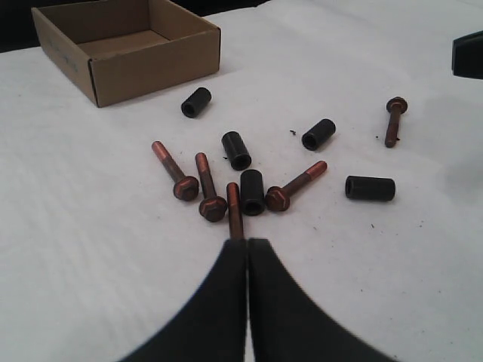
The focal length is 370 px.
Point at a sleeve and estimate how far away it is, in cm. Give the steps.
Position in the image: (252, 191)
Edge pixels: (250, 169), (254, 215)
Apparent span = sqrt((254 - 250)^2 + (215 - 169)^2) = 46 px
True span ≈ 3.6 cm
Depth = focal length * true span / apparent span = 370 * 3.6 / 46 = 29.0 cm
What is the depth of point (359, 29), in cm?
58.6
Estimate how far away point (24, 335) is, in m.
0.19
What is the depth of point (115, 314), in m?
0.20
